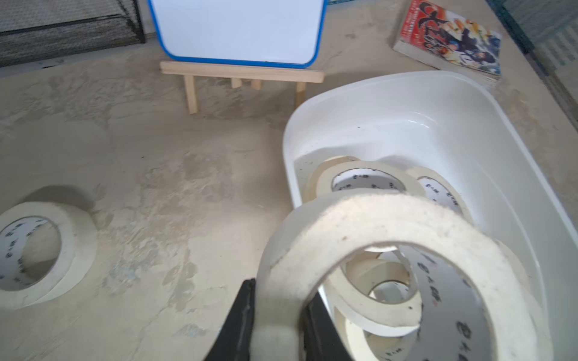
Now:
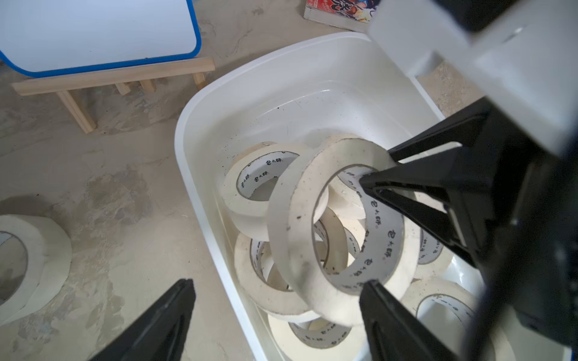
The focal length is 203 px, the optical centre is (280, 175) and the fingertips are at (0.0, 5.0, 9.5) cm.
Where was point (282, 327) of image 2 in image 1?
[357, 334]
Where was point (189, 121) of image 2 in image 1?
[295, 123]
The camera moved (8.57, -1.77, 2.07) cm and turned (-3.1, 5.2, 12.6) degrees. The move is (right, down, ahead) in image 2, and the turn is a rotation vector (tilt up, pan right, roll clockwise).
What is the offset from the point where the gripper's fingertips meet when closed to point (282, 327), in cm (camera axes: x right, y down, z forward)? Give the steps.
Match in image 1: (357, 334)
Lens distortion: small
Without the rotation = (357, 334) rotated by (3.1, -5.2, -12.6) degrees = (363, 295)
Disparity in x = 363 - 282 = 81 px
Pixels from centre = 363 - 280 = 83 px
Depth = (focal length · move right - pixels from centre · move ahead) / disparity = (203 · 8.57 - 83 · 2.07) / 81 = (1739.71 - 171.81) / 81 = 1567.9 / 81 = 19.4 cm
Right of the camera ≈ 0.2 cm
Down from the camera ≈ 13.7 cm
Offset = (right, down, depth) - fingertips = (0.2, 13.7, 19.4) - (0.0, 5.0, 9.5) = (0.2, 8.7, 9.9) cm
Between the fingers? no
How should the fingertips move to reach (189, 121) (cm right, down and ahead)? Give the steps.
Match in image 1: (295, 123)
Lens distortion: small
Without the rotation = (295, 123) rotated by (3.1, -5.2, -12.6) degrees = (264, 111)
Disparity in x = 264 - 189 = 75 px
Pixels from centre = 264 - 280 = -16 px
Depth = (focal length · move right - pixels from centre · move ahead) / disparity = (203 · 8.57 - (-16) · 2.07) / 75 = (1739.71 - (-33.12)) / 75 = 1772.83 / 75 = 23.6 cm
Right of the camera ≈ -10.5 cm
Down from the camera ≈ -5.8 cm
Offset = (right, down, depth) - fingertips = (-10.5, -5.8, 23.6) - (0.0, 5.0, 9.5) = (-10.5, -10.8, 14.1) cm
Between the fingers? no
